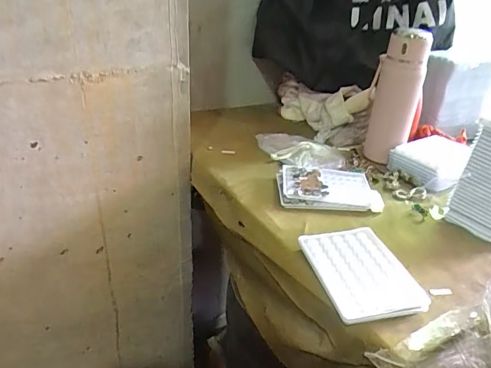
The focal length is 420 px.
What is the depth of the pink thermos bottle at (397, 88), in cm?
73.2
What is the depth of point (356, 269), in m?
0.462
